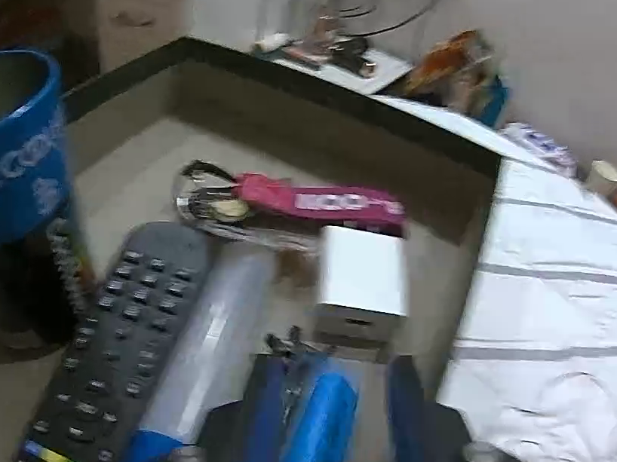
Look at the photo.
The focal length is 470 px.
the white box real width (cm) = 4.1
